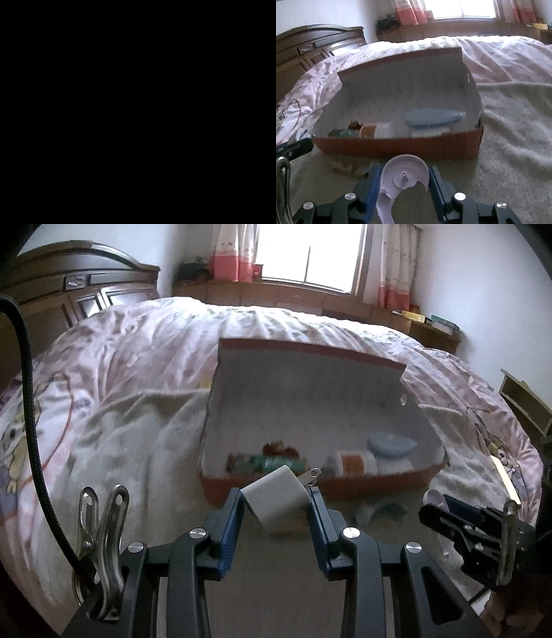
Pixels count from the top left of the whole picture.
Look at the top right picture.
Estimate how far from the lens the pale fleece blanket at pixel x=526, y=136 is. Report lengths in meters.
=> Roughly 0.165 meters from the viewpoint.
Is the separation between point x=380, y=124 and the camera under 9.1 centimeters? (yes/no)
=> No
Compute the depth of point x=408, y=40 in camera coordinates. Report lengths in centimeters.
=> It's roughly 221.1 centimeters from the lens.
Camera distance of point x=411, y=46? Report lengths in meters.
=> Roughly 0.567 meters from the viewpoint.
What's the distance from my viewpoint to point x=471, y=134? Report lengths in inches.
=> It's roughly 5.5 inches from the lens.
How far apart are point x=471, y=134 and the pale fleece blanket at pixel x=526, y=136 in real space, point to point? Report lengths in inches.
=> roughly 4.5 inches
